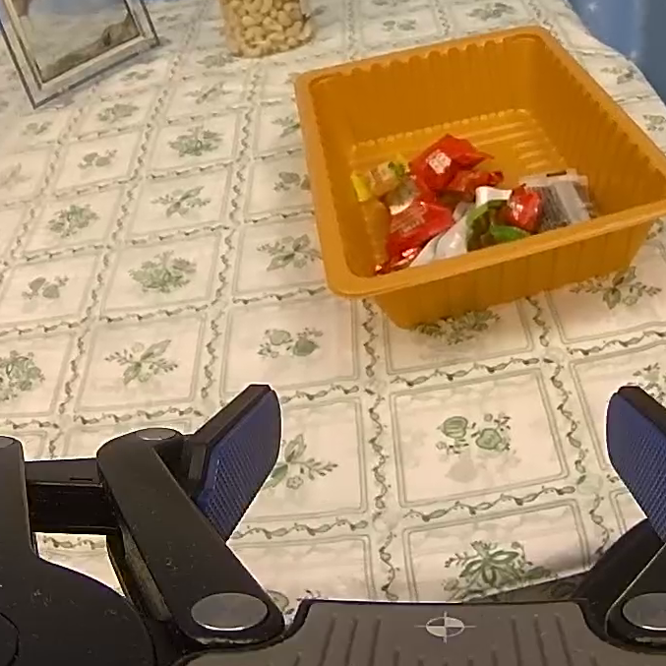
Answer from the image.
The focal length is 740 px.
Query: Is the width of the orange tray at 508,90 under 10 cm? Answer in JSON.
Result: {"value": false}
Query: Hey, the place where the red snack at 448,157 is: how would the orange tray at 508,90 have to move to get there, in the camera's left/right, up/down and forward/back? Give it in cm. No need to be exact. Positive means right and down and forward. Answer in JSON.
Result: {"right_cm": -5, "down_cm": 6, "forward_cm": -9}
